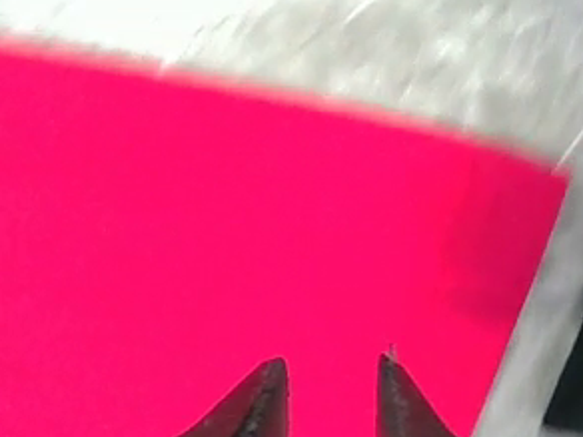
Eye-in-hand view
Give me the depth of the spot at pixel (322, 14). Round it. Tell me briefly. Roughly 19 cm from the viewpoint.
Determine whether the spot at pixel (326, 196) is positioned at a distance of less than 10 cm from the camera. no
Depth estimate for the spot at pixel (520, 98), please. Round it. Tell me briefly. Roughly 19 cm.
